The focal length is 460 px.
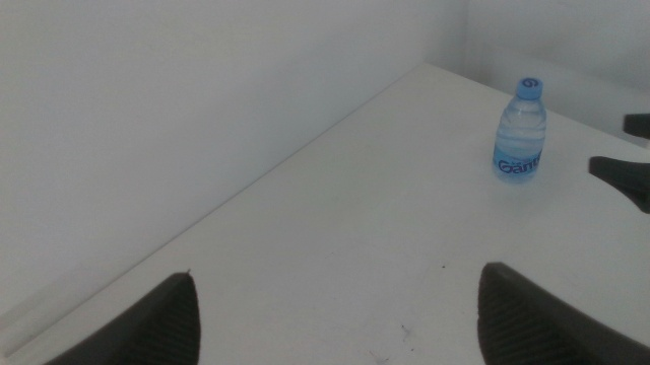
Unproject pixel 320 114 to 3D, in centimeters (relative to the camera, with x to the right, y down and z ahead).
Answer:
(-0.8, -12.4, 83.1)

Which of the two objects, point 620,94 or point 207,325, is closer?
point 207,325

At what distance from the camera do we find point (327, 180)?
77.7 centimetres

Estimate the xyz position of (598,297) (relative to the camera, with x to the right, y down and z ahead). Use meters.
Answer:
(0.326, 0.137, 0.550)

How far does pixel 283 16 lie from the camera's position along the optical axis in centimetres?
67.2

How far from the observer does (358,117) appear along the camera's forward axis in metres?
0.873

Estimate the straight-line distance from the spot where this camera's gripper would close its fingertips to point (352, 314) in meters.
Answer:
0.498

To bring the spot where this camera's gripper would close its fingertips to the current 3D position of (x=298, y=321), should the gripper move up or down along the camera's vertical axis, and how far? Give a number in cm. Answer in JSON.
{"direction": "down", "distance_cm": 15.1}

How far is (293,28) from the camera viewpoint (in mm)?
695

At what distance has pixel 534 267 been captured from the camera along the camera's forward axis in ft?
1.945

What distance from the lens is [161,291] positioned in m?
0.104

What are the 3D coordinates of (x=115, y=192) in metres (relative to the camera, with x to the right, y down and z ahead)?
(-0.283, 0.013, 0.625)

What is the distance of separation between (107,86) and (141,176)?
14.5cm

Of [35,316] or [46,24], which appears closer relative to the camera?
[46,24]

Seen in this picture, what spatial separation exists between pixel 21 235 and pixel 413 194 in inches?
21.04

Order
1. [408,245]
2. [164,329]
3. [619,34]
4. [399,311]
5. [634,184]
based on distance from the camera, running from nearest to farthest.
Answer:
[164,329], [634,184], [399,311], [408,245], [619,34]

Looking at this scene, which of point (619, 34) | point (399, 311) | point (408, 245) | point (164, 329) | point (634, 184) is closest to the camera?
point (164, 329)

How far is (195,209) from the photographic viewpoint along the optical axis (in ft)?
2.432

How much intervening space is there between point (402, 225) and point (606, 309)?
0.889ft

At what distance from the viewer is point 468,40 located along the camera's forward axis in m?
1.025

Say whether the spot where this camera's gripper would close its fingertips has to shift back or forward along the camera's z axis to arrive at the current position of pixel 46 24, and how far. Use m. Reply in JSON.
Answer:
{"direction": "forward", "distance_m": 0.343}

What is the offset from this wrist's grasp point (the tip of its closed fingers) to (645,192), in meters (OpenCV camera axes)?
(0.297, -0.022, 0.314)

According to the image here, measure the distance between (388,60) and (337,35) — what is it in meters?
0.156

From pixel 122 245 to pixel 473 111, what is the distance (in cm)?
61.8

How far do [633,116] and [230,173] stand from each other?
55.4cm

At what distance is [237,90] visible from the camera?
2.232ft

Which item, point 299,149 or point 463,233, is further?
point 299,149
